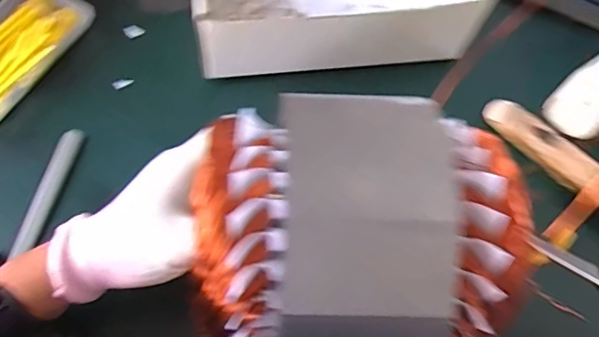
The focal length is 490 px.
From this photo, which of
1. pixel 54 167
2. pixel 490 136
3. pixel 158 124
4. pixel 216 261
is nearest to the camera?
pixel 216 261

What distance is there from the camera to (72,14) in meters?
0.459

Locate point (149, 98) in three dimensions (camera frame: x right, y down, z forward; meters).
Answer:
(-0.143, -0.067, 0.458)

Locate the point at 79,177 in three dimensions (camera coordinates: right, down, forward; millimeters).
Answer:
(-191, 8, 411)

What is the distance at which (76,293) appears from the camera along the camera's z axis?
0.988ft

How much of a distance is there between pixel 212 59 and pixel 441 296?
0.288 metres

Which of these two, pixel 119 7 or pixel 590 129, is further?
pixel 119 7

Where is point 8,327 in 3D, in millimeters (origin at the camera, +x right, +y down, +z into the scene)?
(-181, 99, 291)

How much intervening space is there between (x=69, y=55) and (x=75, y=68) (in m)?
0.015

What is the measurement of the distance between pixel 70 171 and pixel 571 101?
0.437 m

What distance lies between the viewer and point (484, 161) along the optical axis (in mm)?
237

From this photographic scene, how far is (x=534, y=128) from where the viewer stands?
1.440ft

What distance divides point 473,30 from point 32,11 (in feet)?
1.346

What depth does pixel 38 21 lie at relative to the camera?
1.462 feet

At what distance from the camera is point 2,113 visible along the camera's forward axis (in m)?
0.415

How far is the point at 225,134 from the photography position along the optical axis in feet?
0.757

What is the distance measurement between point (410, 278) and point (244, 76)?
291mm

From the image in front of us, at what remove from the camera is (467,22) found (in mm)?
433

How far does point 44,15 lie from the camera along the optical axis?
452mm

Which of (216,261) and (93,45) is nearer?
(216,261)

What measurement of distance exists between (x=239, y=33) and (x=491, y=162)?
249 mm

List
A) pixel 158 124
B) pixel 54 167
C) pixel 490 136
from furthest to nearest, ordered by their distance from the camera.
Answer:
pixel 158 124 > pixel 54 167 > pixel 490 136
